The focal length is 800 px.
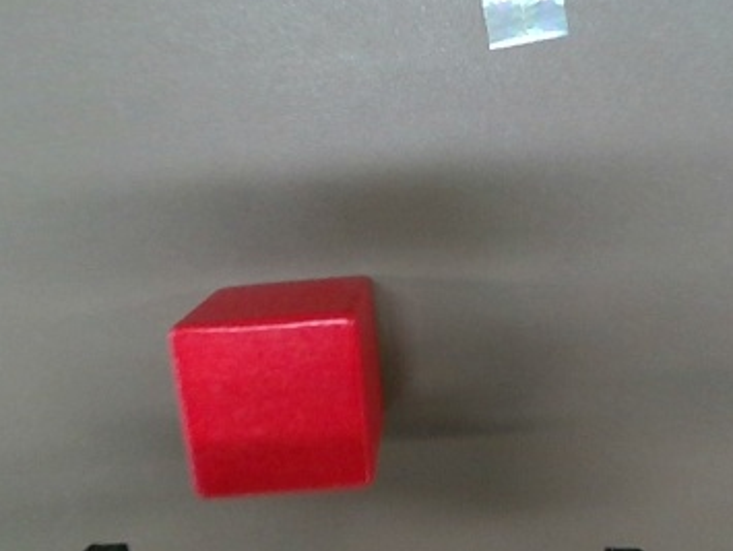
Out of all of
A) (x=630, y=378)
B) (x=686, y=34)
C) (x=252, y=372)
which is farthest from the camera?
(x=630, y=378)

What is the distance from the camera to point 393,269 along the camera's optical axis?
25.2 centimetres

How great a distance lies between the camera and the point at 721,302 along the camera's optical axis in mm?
248

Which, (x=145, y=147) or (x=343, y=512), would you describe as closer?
(x=145, y=147)

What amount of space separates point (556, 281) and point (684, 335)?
1.80 inches

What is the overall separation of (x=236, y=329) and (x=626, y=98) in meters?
0.133

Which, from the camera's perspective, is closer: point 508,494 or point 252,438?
point 252,438

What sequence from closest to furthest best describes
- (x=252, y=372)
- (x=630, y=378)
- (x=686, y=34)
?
1. (x=252, y=372)
2. (x=686, y=34)
3. (x=630, y=378)

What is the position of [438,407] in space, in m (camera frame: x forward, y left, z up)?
(0.262, -0.024, -0.043)

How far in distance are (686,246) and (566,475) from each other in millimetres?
85

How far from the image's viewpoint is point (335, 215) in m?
0.250

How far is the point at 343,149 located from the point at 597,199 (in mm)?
80

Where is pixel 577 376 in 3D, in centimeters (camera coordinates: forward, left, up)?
(25.6, -6.9, -3.3)

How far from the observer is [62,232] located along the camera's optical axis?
0.256 m

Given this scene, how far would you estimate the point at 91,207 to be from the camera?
25.4 cm

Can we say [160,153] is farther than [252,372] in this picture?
Yes

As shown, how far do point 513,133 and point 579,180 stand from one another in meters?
0.025

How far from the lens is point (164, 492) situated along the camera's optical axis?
0.274 meters

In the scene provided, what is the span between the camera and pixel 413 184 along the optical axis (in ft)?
0.806

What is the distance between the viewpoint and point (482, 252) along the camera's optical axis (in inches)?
9.81

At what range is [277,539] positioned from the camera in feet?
0.905

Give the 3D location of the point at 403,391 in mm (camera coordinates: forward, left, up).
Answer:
(261, -12, -38)

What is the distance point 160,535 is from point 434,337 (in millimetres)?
117
